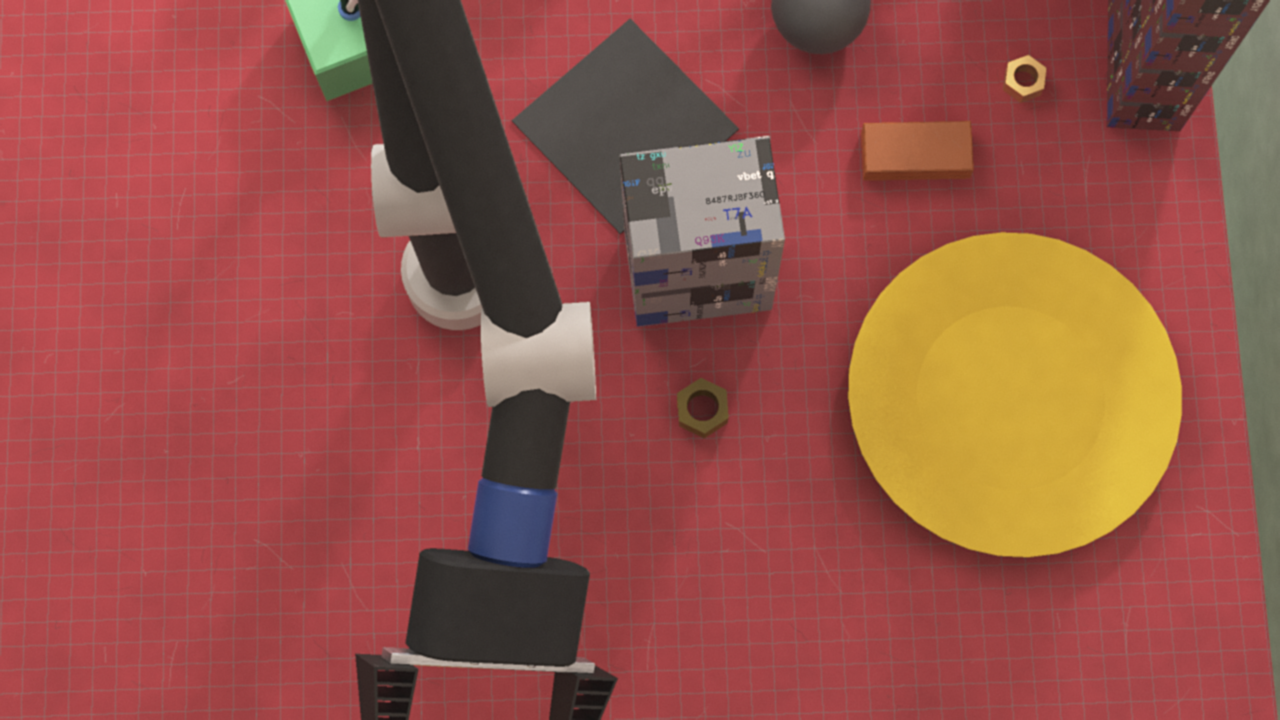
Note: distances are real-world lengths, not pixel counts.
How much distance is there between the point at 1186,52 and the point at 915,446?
0.984 ft

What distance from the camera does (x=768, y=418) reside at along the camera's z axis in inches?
54.97

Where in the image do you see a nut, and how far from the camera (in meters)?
(1026, 67), 1.444 meters

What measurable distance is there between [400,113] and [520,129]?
0.288 metres

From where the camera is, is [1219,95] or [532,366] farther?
[1219,95]

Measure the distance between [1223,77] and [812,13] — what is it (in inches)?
36.01

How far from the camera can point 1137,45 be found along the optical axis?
135.2 centimetres

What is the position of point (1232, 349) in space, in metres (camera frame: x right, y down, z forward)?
(0.390, -0.007, 1.404)

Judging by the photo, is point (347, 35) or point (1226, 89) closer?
point (347, 35)

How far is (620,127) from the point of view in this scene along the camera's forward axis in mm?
1443

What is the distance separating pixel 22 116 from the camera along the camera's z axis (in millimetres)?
1452

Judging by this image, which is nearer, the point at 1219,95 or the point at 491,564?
the point at 491,564

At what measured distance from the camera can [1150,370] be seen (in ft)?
4.546

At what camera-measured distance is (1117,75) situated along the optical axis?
4.634ft

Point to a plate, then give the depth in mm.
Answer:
(1015, 394), 1394 mm

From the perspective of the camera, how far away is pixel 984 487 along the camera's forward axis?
1379mm

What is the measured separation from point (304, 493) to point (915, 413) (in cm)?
40.2

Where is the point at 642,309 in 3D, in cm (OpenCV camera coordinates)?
(0.2, -3.2, 137.0)

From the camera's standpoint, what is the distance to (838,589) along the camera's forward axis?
4.492 feet
